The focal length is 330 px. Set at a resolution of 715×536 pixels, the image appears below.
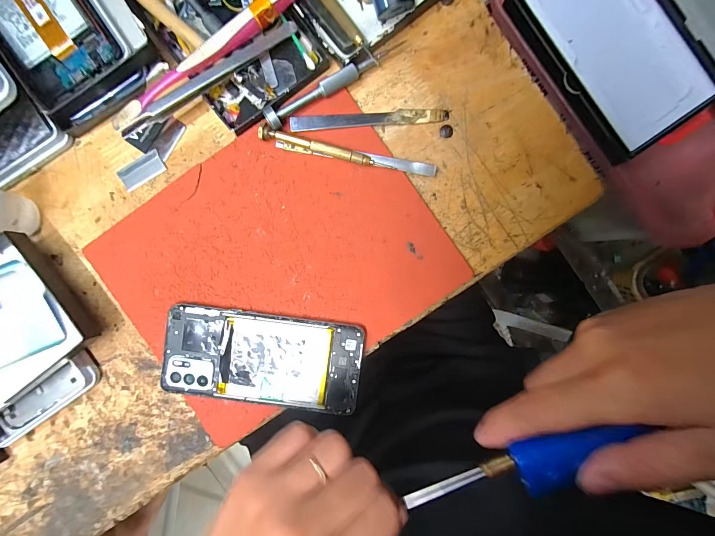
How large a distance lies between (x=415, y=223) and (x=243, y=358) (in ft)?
0.581

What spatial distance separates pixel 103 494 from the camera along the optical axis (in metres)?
0.274

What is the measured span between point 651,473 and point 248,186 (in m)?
0.305

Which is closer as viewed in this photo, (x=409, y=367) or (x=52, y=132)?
(x=52, y=132)

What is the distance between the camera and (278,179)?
0.267 metres

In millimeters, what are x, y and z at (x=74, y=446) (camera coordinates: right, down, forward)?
(-240, 151, 275)

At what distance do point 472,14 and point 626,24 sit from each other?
13.3 centimetres

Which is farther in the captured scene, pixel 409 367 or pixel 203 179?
pixel 409 367

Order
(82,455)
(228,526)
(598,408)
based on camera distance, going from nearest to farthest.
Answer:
1. (598,408)
2. (228,526)
3. (82,455)

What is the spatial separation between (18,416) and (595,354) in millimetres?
421

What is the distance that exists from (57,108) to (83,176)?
1.99 inches

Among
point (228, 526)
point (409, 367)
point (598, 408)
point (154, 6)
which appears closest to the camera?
point (598, 408)

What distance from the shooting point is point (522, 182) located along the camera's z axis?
271 millimetres

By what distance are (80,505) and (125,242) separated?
0.225m

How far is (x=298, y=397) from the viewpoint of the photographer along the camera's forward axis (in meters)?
0.263

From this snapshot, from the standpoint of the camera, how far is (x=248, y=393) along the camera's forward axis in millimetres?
262

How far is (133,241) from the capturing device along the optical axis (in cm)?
27.0

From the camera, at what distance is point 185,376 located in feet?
0.854

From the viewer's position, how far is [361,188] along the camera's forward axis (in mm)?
267

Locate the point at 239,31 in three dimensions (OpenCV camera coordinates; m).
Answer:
(-0.088, -0.177, 0.243)

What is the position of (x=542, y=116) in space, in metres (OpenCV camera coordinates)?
(0.152, -0.125, 0.268)

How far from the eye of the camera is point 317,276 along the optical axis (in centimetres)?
26.8
